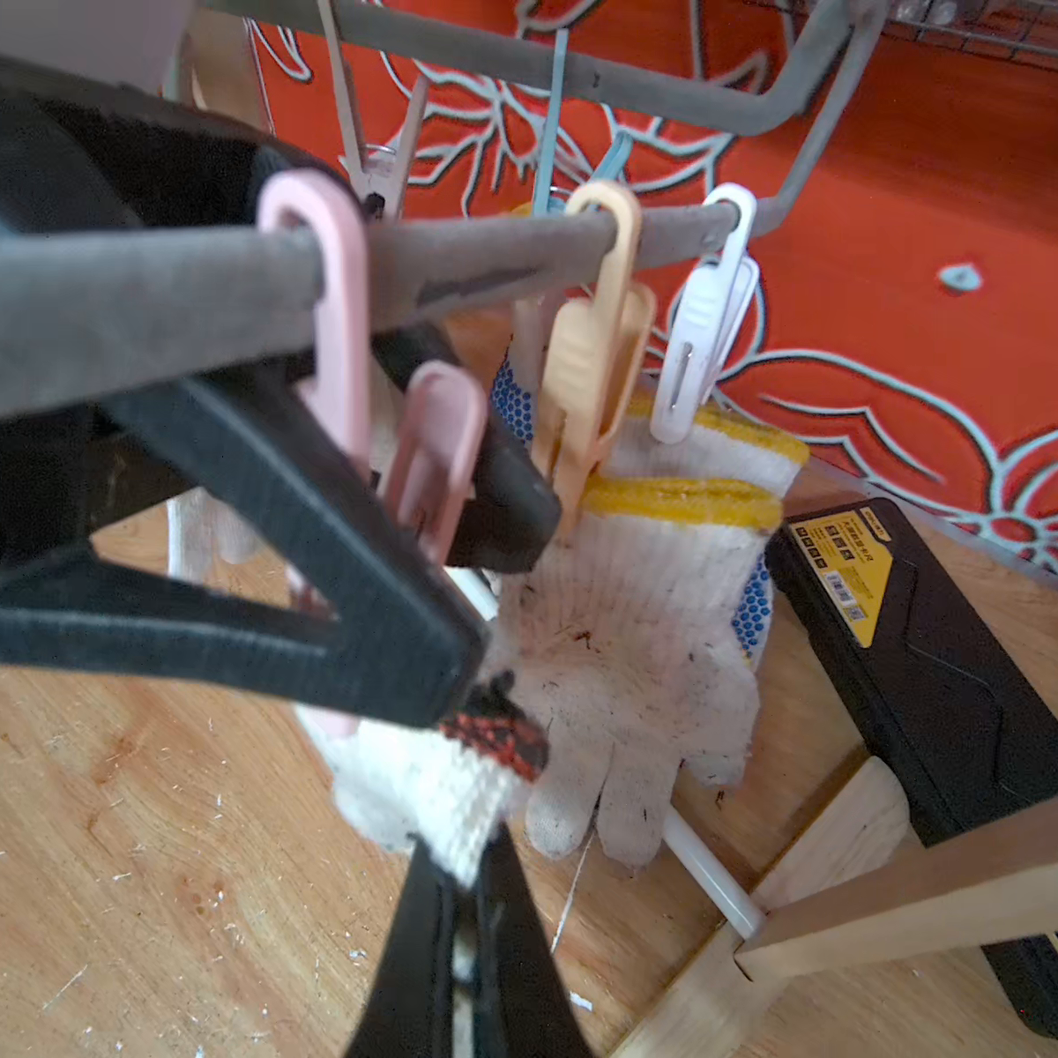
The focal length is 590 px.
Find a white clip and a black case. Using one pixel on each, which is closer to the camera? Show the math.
White clip: at (706, 331), depth ≈ 17.0 cm
Black case: at (963, 714), depth ≈ 31.0 cm
Comparison: 17.0 < 31.0
Closer: white clip
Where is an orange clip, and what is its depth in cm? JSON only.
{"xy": [589, 367], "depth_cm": 13.1}
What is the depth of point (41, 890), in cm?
29.6
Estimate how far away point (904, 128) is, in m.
0.316
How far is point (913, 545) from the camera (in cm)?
36.6
